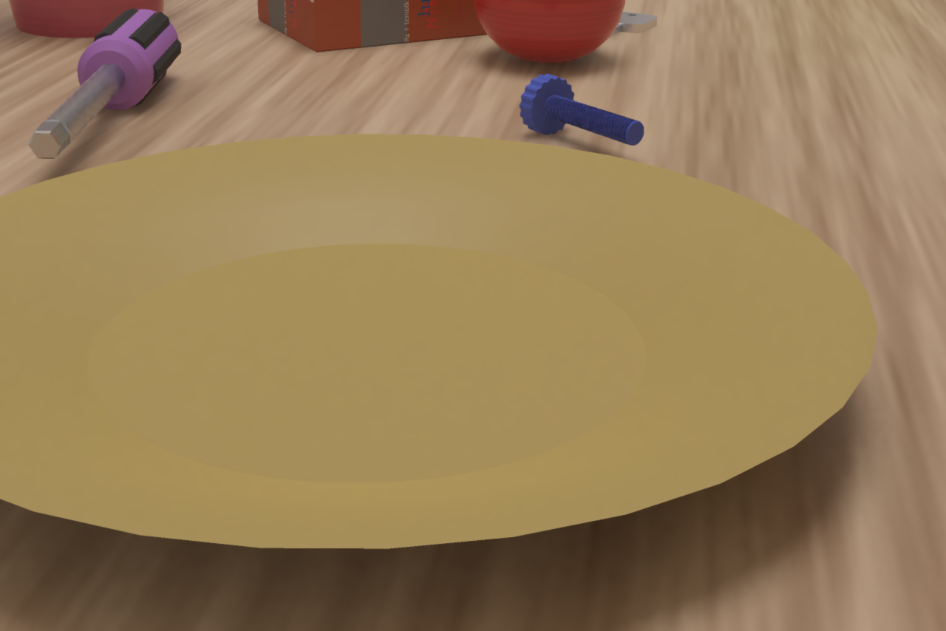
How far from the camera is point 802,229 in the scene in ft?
1.026

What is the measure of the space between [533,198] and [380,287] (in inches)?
2.21

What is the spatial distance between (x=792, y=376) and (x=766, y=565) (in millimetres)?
42

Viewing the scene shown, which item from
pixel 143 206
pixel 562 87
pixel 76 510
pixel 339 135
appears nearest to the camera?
pixel 76 510

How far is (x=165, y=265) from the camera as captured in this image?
0.325m

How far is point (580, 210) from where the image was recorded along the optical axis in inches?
13.63

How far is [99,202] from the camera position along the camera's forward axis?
336 mm

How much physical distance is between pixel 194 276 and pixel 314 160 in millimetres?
59

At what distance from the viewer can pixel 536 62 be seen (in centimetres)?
54.4

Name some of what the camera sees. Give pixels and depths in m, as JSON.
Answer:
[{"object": "screwdriver", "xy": [111, 76], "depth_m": 0.449}, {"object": "bolt", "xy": [560, 108], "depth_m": 0.439}]

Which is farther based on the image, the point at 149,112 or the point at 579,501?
the point at 149,112

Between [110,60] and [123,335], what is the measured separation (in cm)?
19.4

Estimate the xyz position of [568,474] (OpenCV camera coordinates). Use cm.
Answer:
(1.6, 2.7, 22.8)

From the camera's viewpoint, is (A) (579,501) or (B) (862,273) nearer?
(A) (579,501)

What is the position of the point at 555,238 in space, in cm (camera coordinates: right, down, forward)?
(2.1, -1.9, 34.0)

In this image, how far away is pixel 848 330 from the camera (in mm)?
264

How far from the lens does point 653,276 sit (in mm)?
316

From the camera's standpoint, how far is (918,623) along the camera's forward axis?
0.689 feet
